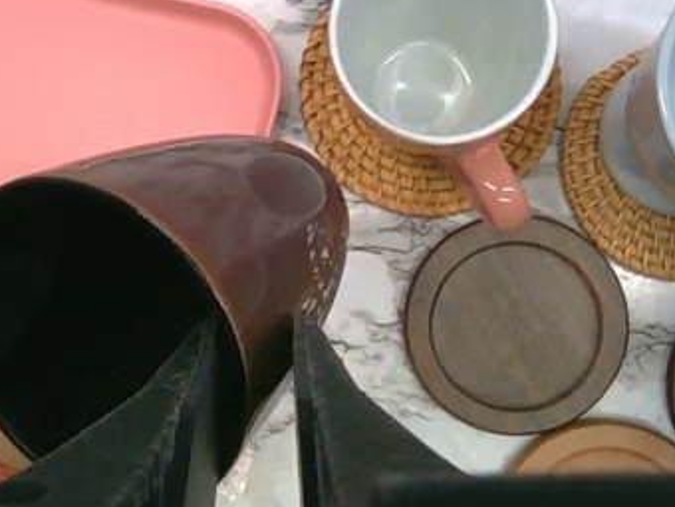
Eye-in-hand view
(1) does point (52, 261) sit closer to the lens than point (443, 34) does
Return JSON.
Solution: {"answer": true}
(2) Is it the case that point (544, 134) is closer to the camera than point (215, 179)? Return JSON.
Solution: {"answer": false}
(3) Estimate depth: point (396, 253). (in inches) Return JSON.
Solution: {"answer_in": 13.0}
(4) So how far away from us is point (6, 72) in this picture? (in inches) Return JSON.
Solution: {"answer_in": 13.1}
